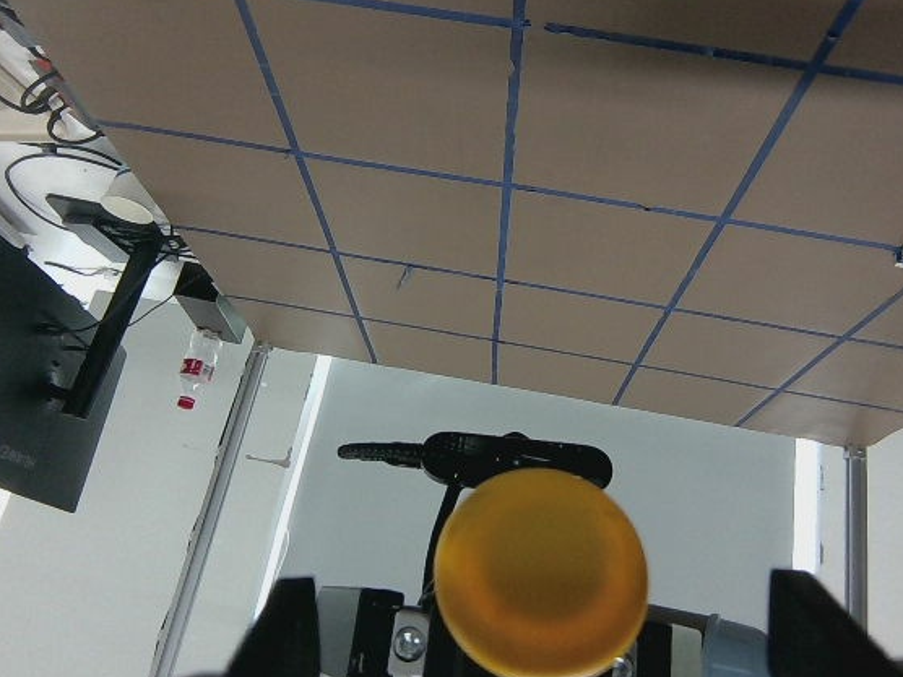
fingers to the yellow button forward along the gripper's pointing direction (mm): 61
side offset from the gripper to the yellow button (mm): 6 right
